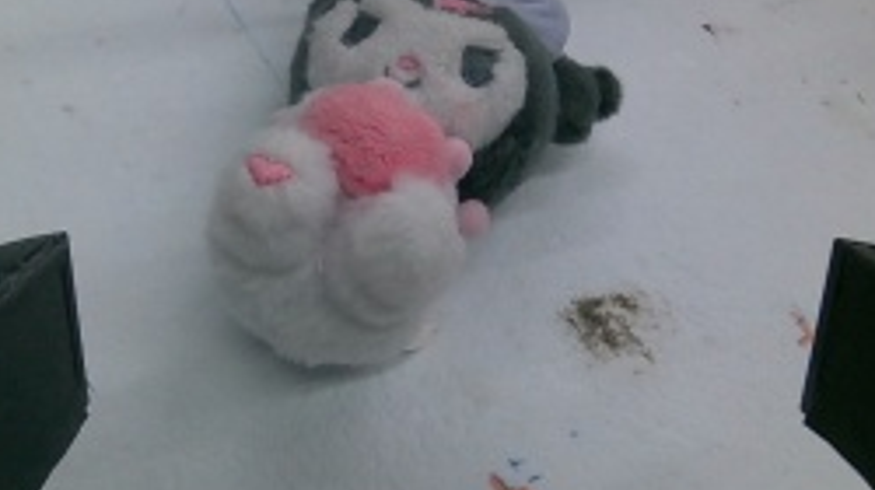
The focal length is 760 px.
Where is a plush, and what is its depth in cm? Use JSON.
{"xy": [397, 148], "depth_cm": 14.2}
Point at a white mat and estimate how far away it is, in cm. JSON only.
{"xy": [61, 68], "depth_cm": 22.2}
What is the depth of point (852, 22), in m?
0.31
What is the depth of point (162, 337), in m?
0.17
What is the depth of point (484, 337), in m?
0.18
